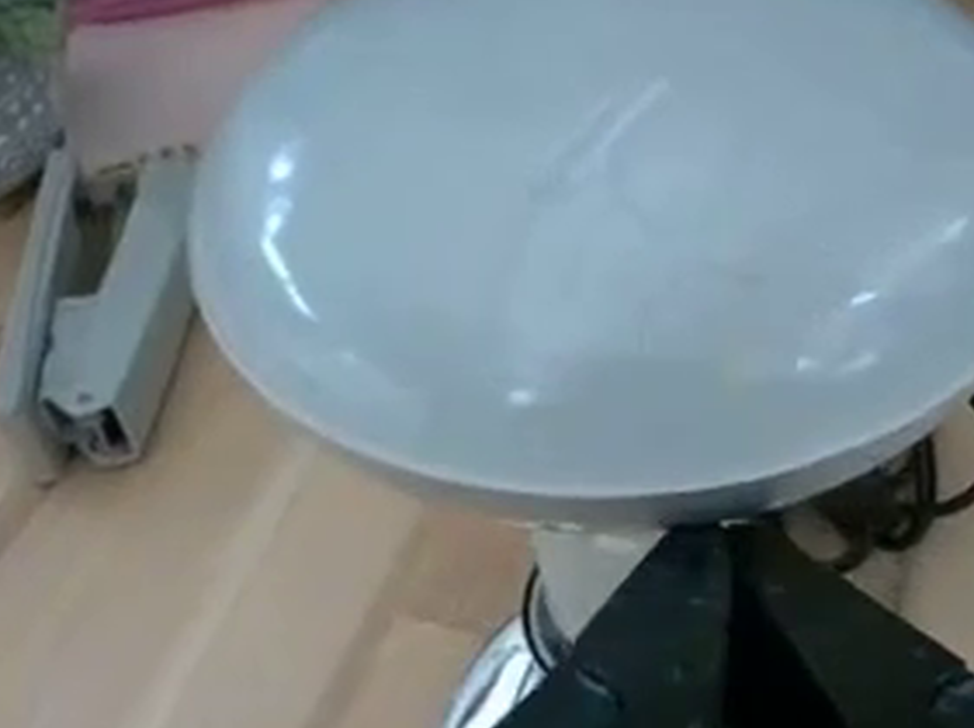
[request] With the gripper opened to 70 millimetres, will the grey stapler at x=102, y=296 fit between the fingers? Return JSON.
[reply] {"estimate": true}
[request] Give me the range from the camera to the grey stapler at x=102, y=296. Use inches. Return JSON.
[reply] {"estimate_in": 13.3}
